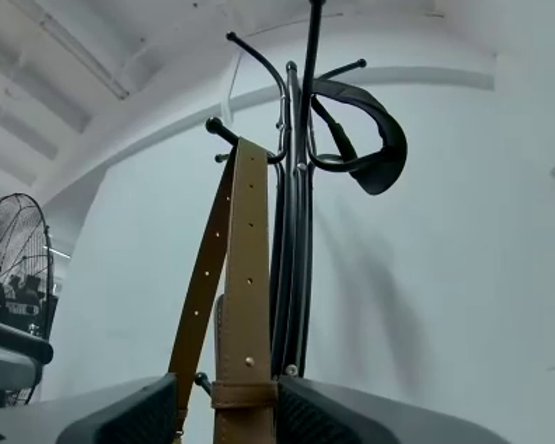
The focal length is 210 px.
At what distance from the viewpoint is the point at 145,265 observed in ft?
2.233

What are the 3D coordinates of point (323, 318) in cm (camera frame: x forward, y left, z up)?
(45.7, -11.1, -21.3)

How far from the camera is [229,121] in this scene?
997 millimetres

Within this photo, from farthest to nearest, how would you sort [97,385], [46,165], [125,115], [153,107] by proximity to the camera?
[46,165] → [125,115] → [153,107] → [97,385]

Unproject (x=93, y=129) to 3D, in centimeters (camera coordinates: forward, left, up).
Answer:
(217.4, 235.3, 142.5)

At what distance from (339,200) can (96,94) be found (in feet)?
11.529

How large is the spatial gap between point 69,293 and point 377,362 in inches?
54.38

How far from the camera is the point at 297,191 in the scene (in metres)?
0.281

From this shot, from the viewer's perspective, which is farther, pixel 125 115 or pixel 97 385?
pixel 125 115

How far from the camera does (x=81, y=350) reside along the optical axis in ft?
1.750

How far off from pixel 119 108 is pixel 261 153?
288.7 centimetres

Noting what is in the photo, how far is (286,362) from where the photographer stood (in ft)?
0.583

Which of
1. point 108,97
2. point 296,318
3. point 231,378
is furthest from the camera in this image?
point 108,97

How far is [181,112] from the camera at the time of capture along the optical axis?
1.154 meters

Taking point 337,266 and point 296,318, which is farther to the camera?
point 337,266

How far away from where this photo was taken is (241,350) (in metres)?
0.103

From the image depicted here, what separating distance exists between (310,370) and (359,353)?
112 mm

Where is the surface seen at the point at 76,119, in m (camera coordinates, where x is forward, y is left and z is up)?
(2.328, 2.928, 1.829)

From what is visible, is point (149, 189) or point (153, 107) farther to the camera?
point (153, 107)

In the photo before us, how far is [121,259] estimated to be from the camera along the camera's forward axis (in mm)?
739

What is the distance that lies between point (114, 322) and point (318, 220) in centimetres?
80.6

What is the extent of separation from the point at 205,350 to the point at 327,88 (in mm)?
639

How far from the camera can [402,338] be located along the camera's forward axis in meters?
0.398
